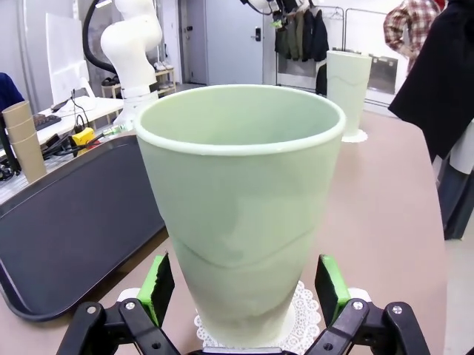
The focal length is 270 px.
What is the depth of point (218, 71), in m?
4.03
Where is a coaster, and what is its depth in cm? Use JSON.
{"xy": [300, 329], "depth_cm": 18.0}
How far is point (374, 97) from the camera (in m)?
3.41
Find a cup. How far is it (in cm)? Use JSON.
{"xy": [239, 157], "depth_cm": 7.3}
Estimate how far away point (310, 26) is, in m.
3.06
